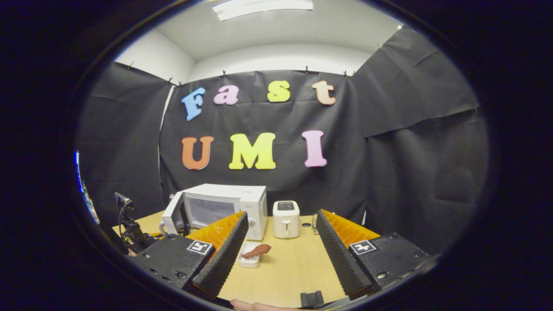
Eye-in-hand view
### Need to know if the food at (257, 251) is further from the camera than the point at (177, 97). (yes/no)
No

### Need to know if the point at (289, 181) is further from the camera than the point at (230, 218). (yes/no)
Yes

### Need to know if the point at (202, 233) is further from the camera than the point at (357, 106). (yes/no)
No

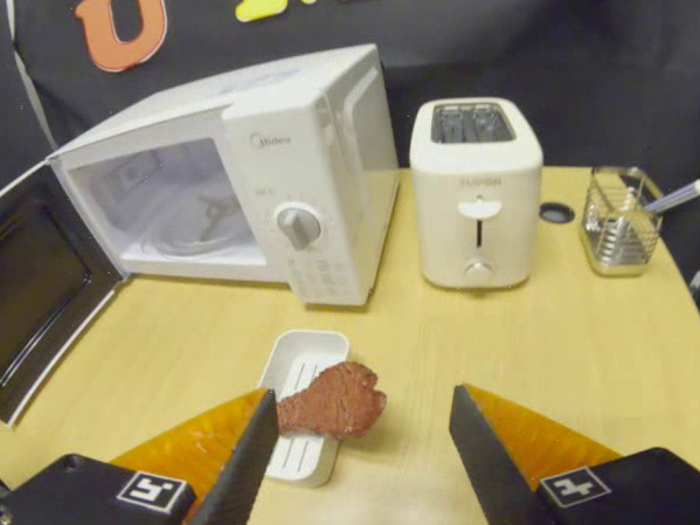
### Need to know if the point at (469, 304) is further from the camera than the white microwave at (297, 171). (yes/no)
Yes

### Need to know if the wooden table at (566, 357) is further from the camera than the point at (501, 118). (yes/no)
No

### Need to know if the point at (452, 495) is further from the camera than the point at (272, 386). (yes/no)
No

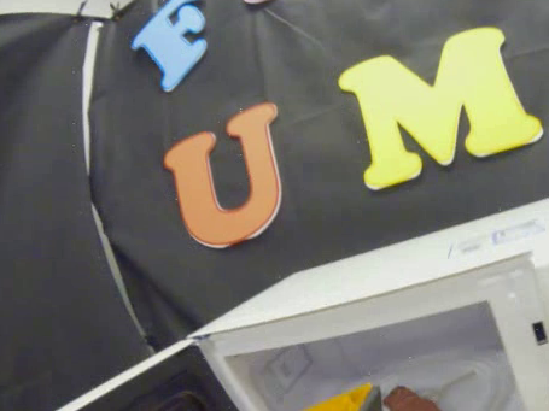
### Need to know if the point at (226, 3) is further from the camera than the point at (413, 18). (yes/no)
Yes

### Need to know if the point at (343, 12) is further from the camera than the point at (145, 166). (yes/no)
No

### Need to know if the point at (220, 393) is further from the camera than the point at (185, 172). (yes/no)
No

